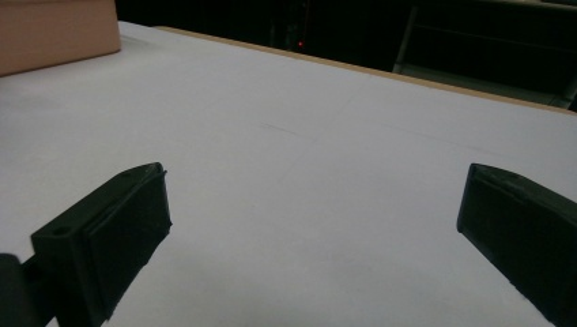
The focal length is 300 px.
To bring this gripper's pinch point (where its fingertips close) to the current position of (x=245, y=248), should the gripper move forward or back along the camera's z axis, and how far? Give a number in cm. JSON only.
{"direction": "forward", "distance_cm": 4.6}

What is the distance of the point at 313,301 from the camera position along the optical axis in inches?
5.38

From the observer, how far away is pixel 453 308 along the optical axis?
0.139 meters

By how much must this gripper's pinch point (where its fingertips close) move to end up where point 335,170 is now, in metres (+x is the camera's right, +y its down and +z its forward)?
(0.027, -0.001, 0.110)

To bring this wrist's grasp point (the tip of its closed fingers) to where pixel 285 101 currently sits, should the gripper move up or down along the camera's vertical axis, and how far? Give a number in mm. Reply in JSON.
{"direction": "up", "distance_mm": 73}

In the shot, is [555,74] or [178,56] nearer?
[178,56]

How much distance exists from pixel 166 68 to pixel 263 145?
0.726ft

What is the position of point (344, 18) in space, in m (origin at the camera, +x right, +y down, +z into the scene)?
(0.354, -0.900, 1.834)

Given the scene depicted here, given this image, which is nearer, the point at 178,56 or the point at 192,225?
the point at 192,225

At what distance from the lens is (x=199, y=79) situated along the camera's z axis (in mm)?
358

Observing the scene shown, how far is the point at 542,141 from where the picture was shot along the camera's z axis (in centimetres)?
28.9

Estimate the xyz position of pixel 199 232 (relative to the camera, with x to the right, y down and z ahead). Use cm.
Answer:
(-5.0, 3.9, 16.5)

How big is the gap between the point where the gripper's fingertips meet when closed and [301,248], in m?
0.063

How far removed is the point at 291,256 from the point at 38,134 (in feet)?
0.754

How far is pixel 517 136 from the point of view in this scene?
0.960 ft

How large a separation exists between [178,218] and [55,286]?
0.119 meters

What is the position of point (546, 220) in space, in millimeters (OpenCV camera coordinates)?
(56, 12, 64)

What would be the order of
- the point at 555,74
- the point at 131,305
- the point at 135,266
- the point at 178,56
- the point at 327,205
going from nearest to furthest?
1. the point at 135,266
2. the point at 131,305
3. the point at 327,205
4. the point at 178,56
5. the point at 555,74

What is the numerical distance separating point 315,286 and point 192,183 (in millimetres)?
106

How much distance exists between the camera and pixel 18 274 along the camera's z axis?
0.050 meters

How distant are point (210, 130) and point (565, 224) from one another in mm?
238

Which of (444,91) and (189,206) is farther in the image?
(444,91)

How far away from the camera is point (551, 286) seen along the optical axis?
2.52 inches

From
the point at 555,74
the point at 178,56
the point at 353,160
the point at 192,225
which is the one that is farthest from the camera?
the point at 555,74

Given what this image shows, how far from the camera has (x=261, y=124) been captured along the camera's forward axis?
0.902 ft

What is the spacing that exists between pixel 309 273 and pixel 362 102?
0.770 feet

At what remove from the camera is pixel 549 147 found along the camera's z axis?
27.9cm
